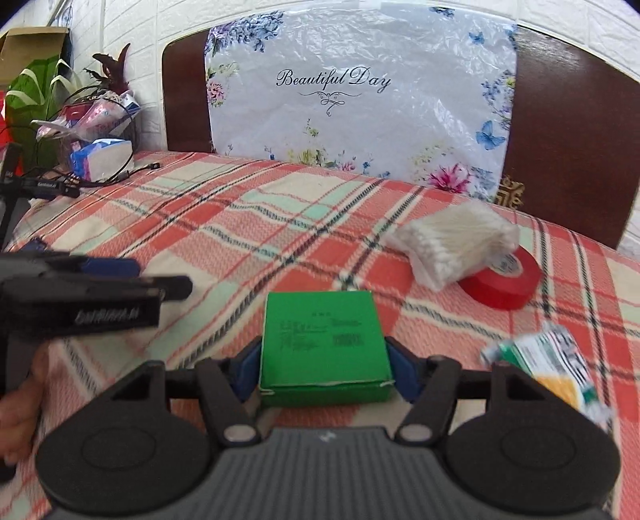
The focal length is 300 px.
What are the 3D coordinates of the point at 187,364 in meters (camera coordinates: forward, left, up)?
(0.140, 0.074, -0.047)

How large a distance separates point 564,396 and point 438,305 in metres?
0.099

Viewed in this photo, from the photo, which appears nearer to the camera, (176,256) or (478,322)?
(478,322)

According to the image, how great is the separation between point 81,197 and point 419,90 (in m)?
0.510

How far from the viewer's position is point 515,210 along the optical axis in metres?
0.301

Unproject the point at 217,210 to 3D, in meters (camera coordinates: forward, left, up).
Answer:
(0.277, 0.110, 0.065)

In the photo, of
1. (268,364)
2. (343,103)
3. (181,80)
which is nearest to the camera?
(268,364)

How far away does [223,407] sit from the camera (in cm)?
6.5

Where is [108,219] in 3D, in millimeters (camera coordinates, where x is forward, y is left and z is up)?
(275, 256, 66)

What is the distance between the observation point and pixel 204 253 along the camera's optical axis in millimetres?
219

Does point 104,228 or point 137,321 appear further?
point 104,228

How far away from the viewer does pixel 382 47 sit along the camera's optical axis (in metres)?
0.277

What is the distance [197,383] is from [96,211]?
0.363 m

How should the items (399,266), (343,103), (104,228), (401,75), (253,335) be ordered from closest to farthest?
(253,335)
(399,266)
(104,228)
(401,75)
(343,103)

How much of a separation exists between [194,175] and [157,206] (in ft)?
0.313

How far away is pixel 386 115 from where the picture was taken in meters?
0.327

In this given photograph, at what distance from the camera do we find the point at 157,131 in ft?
1.780

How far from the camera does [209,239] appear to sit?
23.5 cm

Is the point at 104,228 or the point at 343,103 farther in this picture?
the point at 343,103

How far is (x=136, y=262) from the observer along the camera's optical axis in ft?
0.639

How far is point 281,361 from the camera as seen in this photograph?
11.3 cm

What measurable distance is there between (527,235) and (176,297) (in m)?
0.310

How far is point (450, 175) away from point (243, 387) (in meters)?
0.340
